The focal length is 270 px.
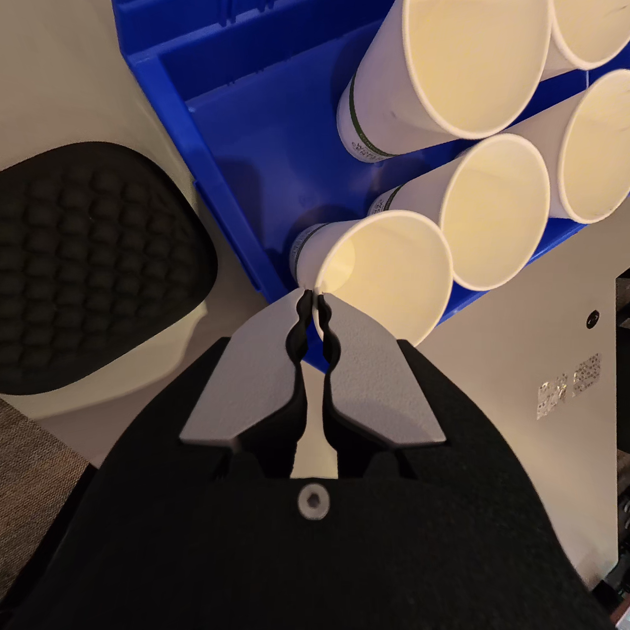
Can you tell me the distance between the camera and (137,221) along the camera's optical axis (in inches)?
7.14

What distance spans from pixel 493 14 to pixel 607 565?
161.1cm

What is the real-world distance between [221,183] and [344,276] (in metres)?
0.10

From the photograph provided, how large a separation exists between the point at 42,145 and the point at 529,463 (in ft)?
2.75

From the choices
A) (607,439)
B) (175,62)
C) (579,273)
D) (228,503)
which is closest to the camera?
(228,503)

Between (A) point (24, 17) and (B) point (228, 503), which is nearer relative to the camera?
(B) point (228, 503)

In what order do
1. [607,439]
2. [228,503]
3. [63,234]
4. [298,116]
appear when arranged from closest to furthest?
[228,503] → [63,234] → [298,116] → [607,439]

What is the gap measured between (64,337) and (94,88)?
163mm

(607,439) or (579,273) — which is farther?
(607,439)

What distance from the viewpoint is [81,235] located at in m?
0.17

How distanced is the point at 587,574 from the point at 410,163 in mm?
1440

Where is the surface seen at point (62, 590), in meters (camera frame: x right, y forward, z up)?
(-0.039, 0.041, -0.042)

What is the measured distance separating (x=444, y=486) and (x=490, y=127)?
0.18m

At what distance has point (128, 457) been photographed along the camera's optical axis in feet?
0.19

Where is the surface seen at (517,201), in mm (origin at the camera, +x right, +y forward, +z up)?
(132, 174, 74)

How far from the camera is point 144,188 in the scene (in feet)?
0.58

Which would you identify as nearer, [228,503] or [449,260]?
[228,503]

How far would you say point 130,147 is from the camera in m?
0.18

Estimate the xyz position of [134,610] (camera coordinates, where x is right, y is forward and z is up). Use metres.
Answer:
(-0.025, 0.037, -0.041)

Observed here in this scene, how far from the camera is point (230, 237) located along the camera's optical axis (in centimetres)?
17.7

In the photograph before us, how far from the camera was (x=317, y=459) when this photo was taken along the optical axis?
0.32 metres

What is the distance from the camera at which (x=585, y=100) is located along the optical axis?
0.527 feet

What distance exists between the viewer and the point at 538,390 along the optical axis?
48.8 cm
